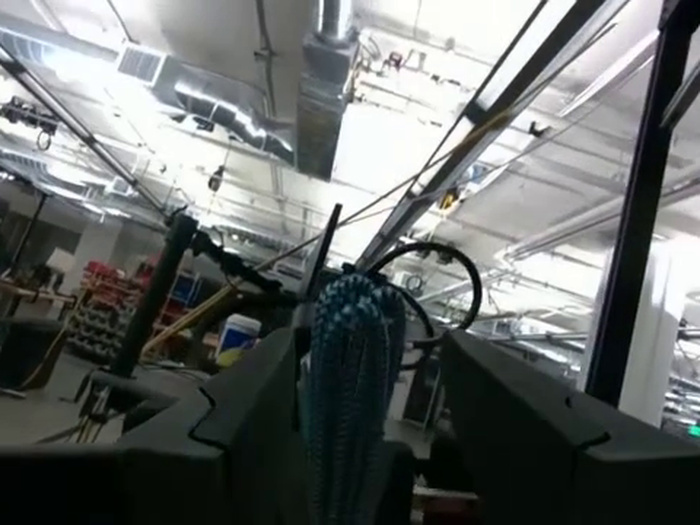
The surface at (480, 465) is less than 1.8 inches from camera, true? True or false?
false
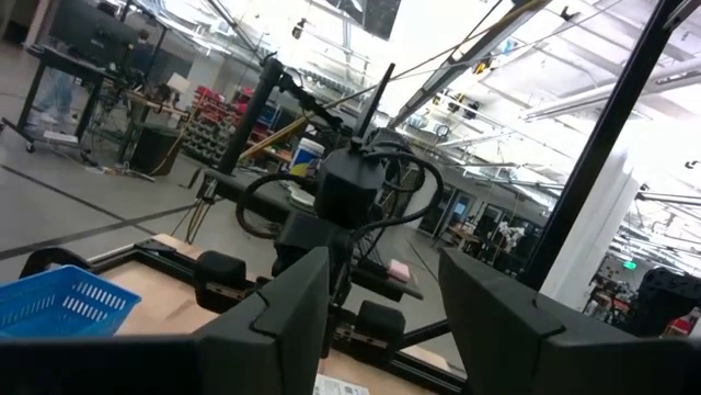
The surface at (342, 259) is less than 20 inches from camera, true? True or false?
true
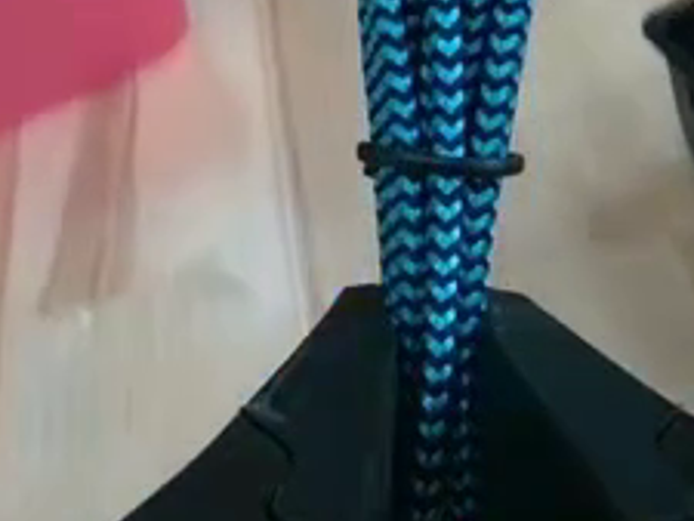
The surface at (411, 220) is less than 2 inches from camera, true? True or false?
false
